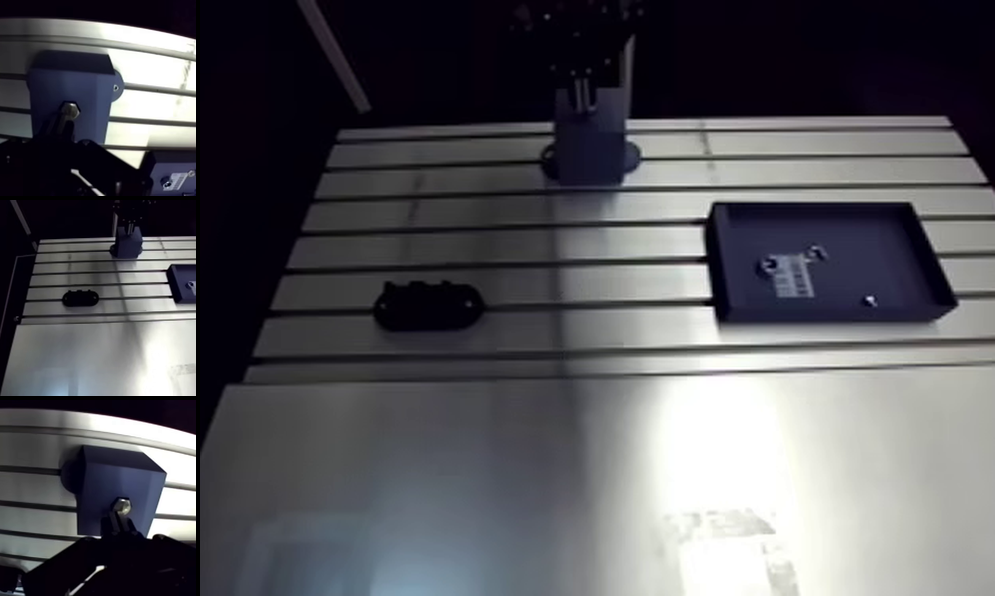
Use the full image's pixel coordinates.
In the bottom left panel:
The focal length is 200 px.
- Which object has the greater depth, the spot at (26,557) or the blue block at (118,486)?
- the spot at (26,557)
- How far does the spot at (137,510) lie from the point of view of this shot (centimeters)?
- about 18.8 cm
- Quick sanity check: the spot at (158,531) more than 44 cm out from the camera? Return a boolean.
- false
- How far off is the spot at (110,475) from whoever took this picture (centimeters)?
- about 16.9 cm
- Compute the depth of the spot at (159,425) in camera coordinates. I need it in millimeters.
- about 221 mm
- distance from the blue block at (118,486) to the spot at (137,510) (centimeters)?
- about 3.3 cm
